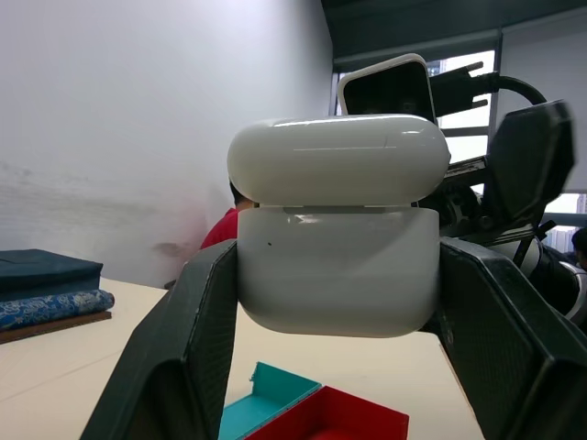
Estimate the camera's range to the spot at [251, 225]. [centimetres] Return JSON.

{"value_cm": 9.3}

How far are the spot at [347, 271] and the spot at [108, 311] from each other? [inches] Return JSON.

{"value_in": 26.2}

